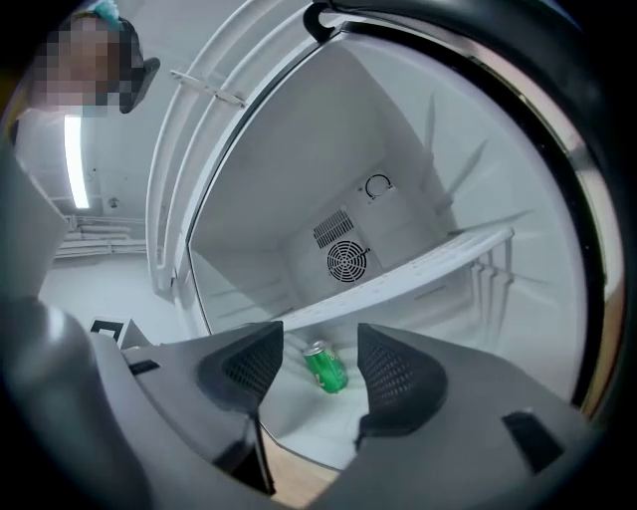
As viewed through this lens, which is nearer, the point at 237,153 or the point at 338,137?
the point at 237,153

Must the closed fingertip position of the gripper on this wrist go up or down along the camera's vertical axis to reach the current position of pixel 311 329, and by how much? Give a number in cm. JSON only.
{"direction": "down", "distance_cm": 13.7}

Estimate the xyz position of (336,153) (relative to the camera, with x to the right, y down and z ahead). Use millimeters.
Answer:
(27, -140, 193)

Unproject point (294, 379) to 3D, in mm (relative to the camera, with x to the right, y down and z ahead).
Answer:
(-50, 265, 251)

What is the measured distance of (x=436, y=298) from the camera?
203 mm

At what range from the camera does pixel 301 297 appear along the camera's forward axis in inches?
14.16

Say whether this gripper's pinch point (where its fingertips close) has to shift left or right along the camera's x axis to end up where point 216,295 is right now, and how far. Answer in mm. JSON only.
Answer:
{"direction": "left", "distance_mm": 177}

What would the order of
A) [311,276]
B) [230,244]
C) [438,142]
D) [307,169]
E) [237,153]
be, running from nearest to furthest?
[438,142] < [237,153] < [307,169] < [230,244] < [311,276]

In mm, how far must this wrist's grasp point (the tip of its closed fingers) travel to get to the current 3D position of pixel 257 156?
181

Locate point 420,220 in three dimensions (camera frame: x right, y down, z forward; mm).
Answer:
(167, -49, 214)

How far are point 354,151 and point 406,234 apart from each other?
0.513 feet

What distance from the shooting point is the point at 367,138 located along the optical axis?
0.180 metres

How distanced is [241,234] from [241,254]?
55 millimetres

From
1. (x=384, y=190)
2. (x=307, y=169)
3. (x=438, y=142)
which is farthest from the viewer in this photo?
(x=384, y=190)

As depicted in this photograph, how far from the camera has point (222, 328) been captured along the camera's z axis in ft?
0.703

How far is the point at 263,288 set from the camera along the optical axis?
0.314 m

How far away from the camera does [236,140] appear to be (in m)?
0.125

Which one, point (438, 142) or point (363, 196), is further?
point (363, 196)

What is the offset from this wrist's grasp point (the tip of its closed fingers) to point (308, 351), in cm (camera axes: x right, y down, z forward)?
(-1.4, 15.7, 17.2)

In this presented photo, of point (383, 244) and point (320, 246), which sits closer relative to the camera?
point (383, 244)

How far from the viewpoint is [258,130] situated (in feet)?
0.404

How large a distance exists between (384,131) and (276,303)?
0.369 m

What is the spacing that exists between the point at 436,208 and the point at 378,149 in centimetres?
13.1

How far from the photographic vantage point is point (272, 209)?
25.6cm

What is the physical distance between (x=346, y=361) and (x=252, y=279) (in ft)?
0.904

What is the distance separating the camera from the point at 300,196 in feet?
0.842

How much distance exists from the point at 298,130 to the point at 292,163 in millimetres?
47
